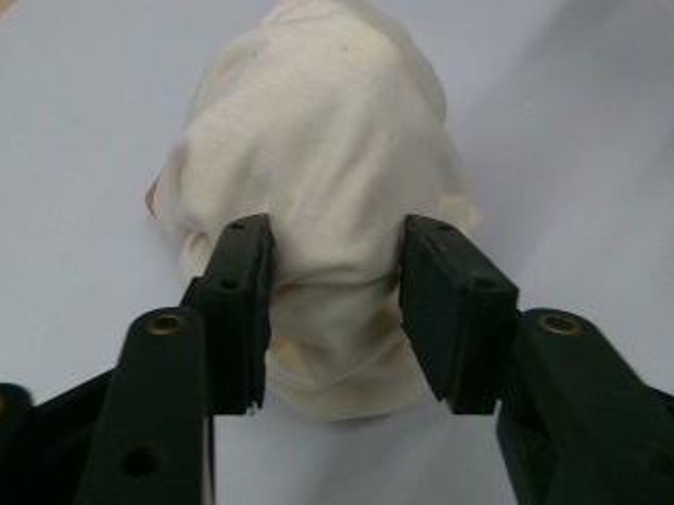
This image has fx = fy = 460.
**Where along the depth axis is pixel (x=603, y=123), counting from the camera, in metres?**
0.170

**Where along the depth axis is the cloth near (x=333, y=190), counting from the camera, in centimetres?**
9.0

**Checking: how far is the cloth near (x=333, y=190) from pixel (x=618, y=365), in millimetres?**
54

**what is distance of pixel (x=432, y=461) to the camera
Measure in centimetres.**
12.3

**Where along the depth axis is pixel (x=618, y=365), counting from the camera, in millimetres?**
63

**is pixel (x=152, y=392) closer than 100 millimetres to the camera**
yep

